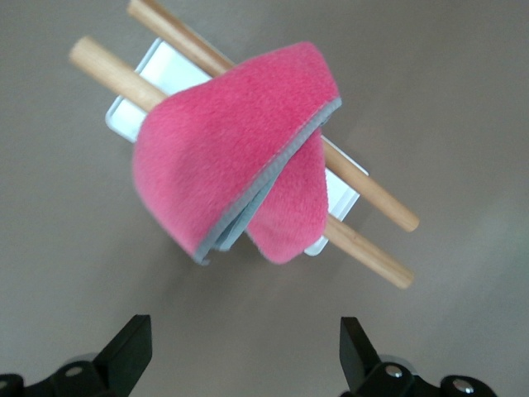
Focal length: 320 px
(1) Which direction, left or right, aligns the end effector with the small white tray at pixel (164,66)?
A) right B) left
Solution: B
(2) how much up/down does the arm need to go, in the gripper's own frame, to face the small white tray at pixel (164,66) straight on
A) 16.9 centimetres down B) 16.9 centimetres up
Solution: B
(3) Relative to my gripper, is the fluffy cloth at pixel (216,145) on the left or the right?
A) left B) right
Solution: A
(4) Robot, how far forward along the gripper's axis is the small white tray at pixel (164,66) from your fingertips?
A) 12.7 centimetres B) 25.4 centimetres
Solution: A
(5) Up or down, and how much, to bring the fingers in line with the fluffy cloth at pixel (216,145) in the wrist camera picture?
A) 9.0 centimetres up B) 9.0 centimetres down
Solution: A
